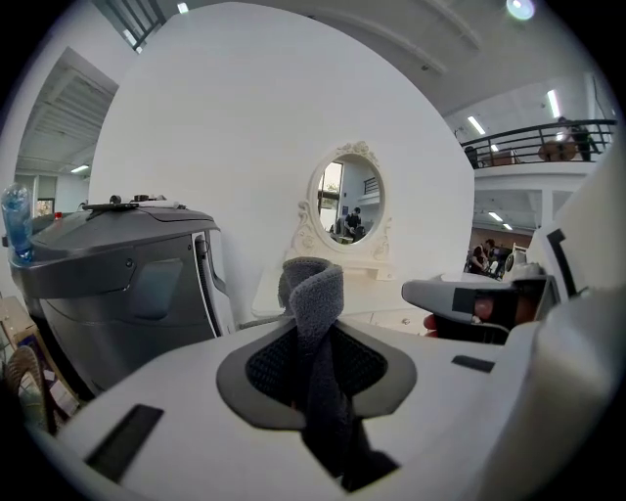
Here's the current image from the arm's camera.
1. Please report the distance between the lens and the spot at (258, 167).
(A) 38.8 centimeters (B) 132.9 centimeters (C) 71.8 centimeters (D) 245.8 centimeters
(C) 71.8 centimeters
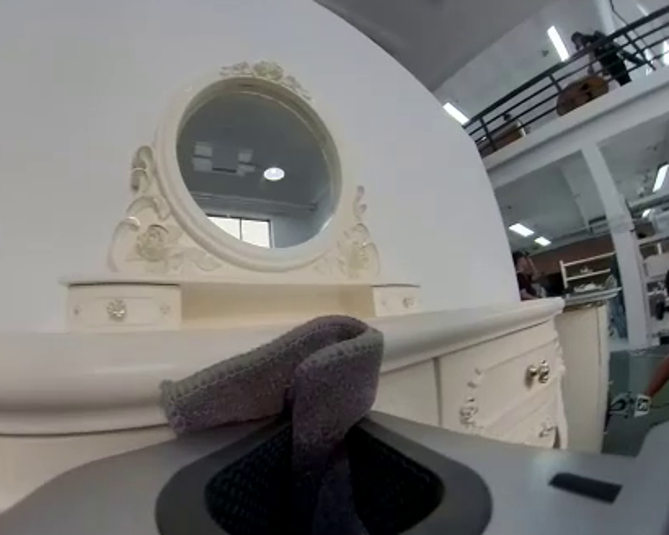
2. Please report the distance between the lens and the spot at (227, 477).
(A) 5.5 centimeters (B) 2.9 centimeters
(A) 5.5 centimeters
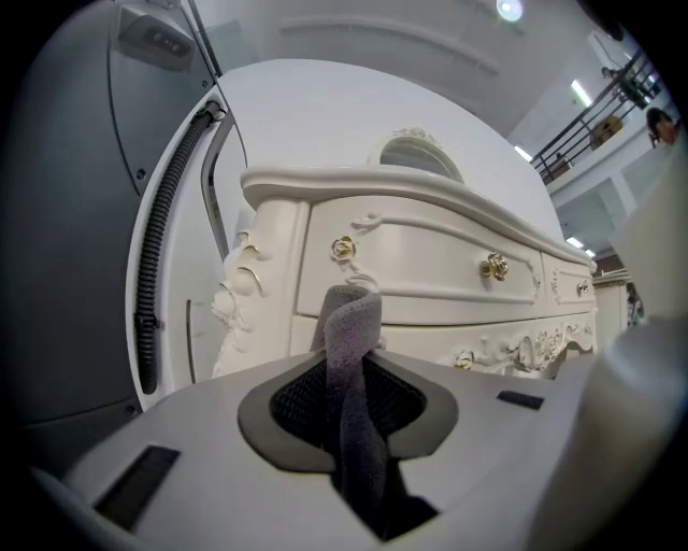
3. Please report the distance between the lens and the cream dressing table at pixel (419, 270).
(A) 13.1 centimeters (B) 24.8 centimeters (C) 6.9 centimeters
(A) 13.1 centimeters
